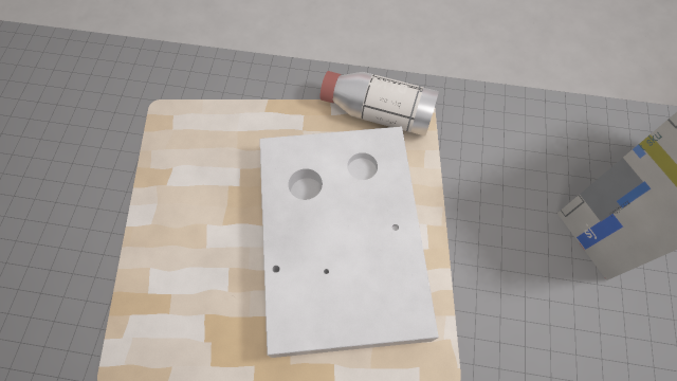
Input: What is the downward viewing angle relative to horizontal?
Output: Roughly 66 deg.
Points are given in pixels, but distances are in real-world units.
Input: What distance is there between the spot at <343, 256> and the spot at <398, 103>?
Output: Roughly 155mm.
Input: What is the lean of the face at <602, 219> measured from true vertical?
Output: Roughly 0 deg.
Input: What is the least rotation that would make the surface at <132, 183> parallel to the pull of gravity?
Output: Roughly 83 deg.
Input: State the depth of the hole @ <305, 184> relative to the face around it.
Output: Roughly 20mm.
